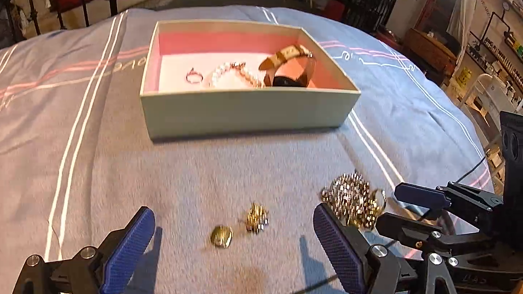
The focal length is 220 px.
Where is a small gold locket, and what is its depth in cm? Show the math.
Position in the image: (221, 236)
Edges: (210, 233), (231, 240)
Span in the image = √((231 - 210)² + (240 - 233)²) = 22 px
True span ≈ 1.4 cm
Distance from the camera = focal length × true span / span in the image = 220 × 1.4 / 22 = 14.0 cm
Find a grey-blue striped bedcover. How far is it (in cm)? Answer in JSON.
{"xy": [54, 137], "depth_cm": 17.8}
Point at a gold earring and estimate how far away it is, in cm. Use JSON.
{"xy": [257, 218], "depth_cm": 14.3}
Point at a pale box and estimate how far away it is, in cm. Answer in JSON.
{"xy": [249, 112], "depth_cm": 18.2}
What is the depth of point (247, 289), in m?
0.114
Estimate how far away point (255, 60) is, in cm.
28.5
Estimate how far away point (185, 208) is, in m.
0.148
